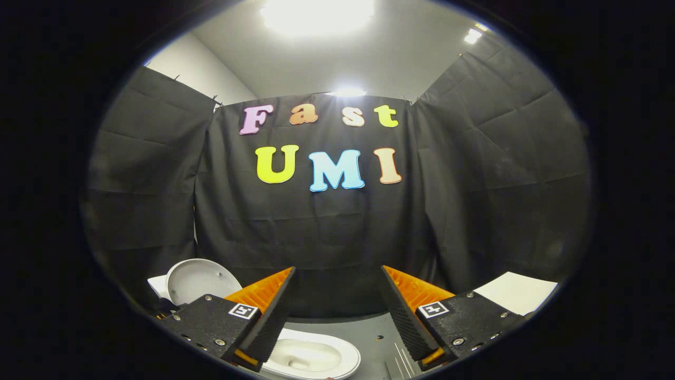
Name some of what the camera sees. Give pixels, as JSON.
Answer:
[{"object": "open bowl", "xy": [309, 358]}, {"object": "grey floor", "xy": [377, 330]}]

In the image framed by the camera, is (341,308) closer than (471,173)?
No

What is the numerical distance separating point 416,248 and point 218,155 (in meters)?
1.646

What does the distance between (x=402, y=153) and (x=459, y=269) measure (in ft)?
3.264

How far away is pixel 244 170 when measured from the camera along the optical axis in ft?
3.532

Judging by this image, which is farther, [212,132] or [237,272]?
[212,132]

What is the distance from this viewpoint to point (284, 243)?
1008 mm

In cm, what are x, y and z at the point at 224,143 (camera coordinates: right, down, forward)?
(-94.1, -49.3, 108.9)

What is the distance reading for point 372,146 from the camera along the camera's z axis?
47.99 inches

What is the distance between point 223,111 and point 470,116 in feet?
6.308

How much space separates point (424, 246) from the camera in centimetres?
102.7

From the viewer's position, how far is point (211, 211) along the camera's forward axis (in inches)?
37.82

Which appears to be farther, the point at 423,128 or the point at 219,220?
the point at 423,128

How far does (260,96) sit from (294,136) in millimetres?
2667

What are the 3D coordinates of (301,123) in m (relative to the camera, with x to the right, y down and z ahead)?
(-0.326, -0.667, 1.235)

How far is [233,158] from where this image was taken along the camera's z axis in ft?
3.520

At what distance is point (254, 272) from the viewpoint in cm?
95.8

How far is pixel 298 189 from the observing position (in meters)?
1.090
